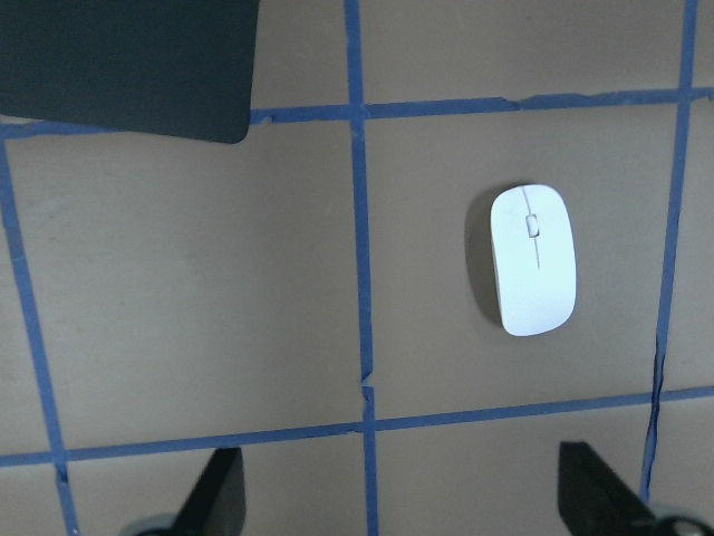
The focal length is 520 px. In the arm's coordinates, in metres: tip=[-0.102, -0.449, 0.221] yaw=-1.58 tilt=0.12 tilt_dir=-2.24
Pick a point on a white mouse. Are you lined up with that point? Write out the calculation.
White mouse: at (531, 233)
Where the gripper would land: (347, 290)
Offset right in the image ≈ 0.130 m
Offset up in the image ≈ 0.041 m
Image right, in the arm's axes = (cos(yaw), sin(yaw)) = (cos(-1.58), sin(-1.58)) = (-0.009, -1.000)
Image up, in the arm's axes = (-sin(yaw), cos(yaw)) = (1.000, -0.009)
Move = offset right * image right + offset up * image up = 0.130 * (-0.009, -1.000) + 0.041 * (1.000, -0.009) = (0.040, -0.130) m
New position = tip + move = (-0.102, -0.449) + (0.040, -0.130) = (-0.062, -0.579) m
Length of the move = sqrt(0.040^2 + (-0.130)^2) = 0.136 m
Lined up (within 0.02 m)? 0.136 >= 0.02, so no
